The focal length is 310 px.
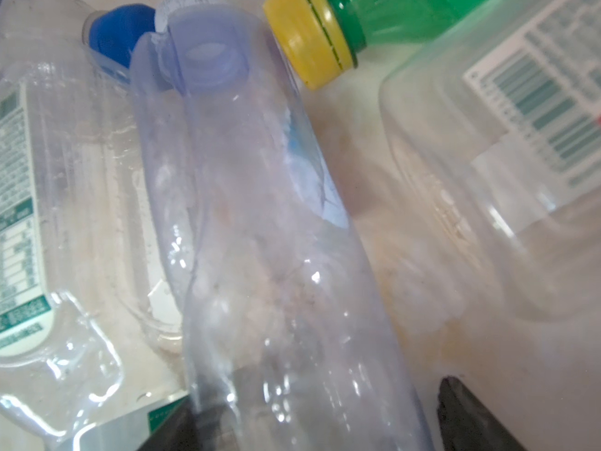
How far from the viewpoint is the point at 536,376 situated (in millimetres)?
87

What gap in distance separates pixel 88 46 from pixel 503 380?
0.19 m

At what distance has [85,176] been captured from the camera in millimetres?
95

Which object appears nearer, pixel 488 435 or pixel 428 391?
pixel 488 435

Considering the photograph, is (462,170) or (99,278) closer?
(462,170)

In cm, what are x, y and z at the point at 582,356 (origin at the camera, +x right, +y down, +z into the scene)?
(8.2, 3.5, 8.3)

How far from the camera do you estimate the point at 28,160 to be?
9.6 cm

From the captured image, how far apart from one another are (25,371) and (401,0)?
13.9 centimetres

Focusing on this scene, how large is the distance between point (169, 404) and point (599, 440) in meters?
0.12

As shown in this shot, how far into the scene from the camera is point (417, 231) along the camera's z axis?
0.352 ft

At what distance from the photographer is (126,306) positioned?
9.1 centimetres

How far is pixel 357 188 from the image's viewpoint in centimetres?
11.9

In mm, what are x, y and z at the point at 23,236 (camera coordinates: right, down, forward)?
(-75, 3, 91)

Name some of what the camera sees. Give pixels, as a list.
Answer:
- clear bottle (271,245)

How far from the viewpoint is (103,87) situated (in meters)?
0.11

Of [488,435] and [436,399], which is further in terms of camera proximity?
[436,399]

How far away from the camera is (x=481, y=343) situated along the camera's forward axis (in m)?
0.09

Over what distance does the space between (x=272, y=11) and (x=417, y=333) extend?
107mm
